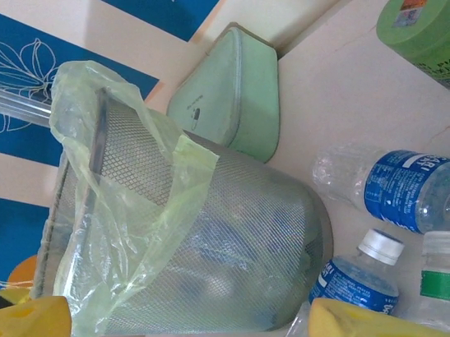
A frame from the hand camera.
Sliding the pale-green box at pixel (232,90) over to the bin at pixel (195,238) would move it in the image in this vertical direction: down.
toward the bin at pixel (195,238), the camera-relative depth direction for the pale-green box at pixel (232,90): closer
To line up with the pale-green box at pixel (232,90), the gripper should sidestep right.
